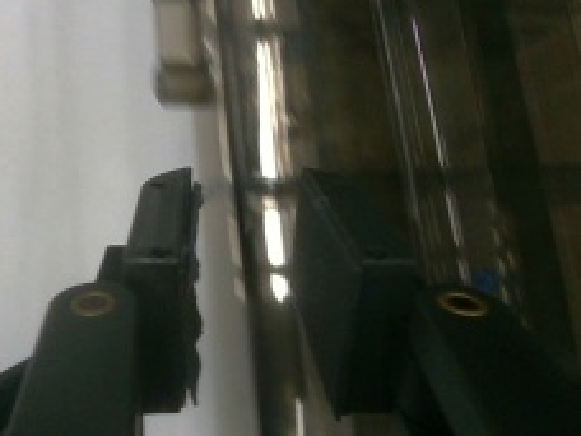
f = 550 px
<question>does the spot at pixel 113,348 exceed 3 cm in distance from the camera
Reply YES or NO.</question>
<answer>YES.</answer>
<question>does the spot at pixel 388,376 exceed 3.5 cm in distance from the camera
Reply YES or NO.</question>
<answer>YES.</answer>
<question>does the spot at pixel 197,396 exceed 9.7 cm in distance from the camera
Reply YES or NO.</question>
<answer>YES.</answer>
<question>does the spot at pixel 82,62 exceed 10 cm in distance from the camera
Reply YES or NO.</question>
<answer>YES.</answer>
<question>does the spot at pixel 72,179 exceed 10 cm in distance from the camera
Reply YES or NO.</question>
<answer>YES.</answer>
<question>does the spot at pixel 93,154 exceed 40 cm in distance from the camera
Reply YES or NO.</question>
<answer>NO.</answer>
